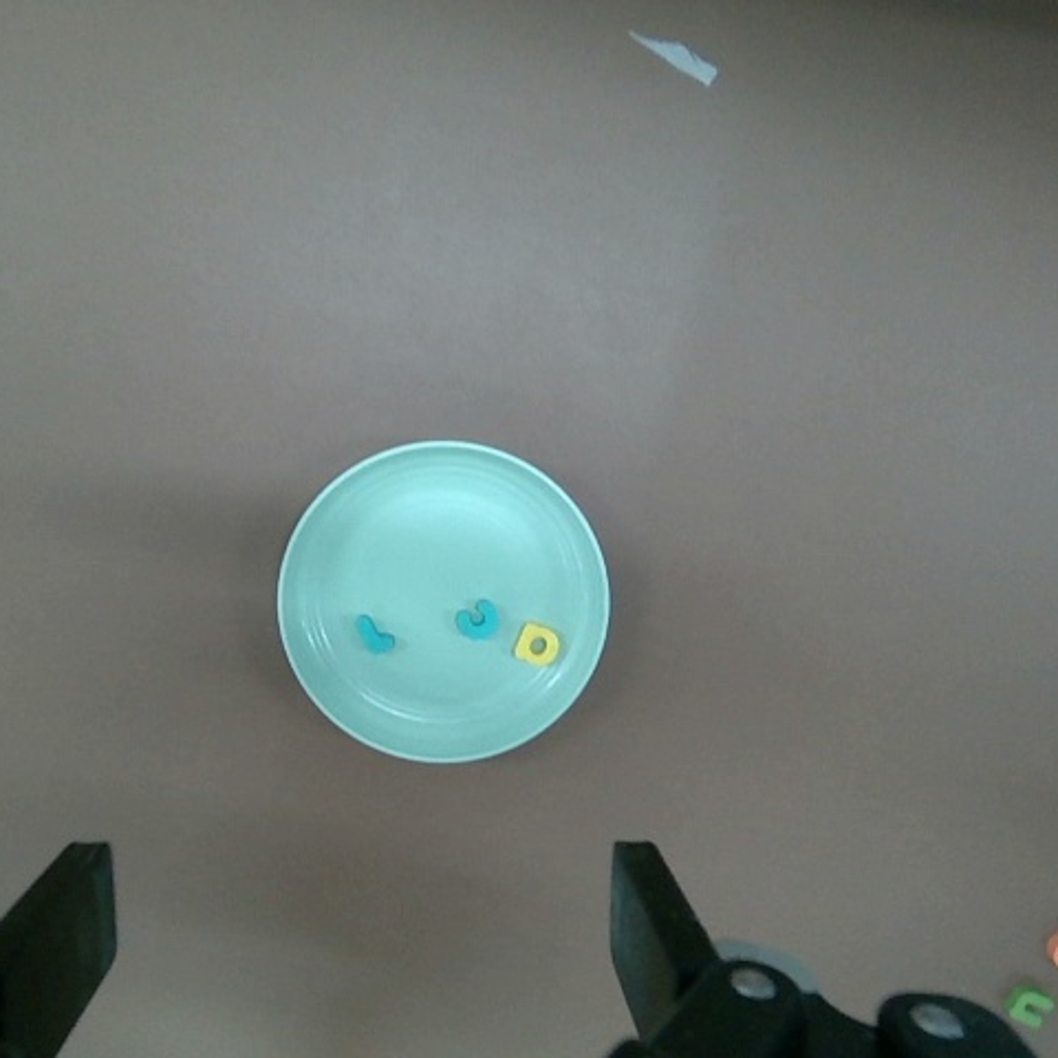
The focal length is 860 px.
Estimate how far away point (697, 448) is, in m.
0.52
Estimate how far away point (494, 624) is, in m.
0.53
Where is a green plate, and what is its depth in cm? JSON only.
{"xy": [439, 527], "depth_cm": 52.3}
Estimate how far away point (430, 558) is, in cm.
52.7
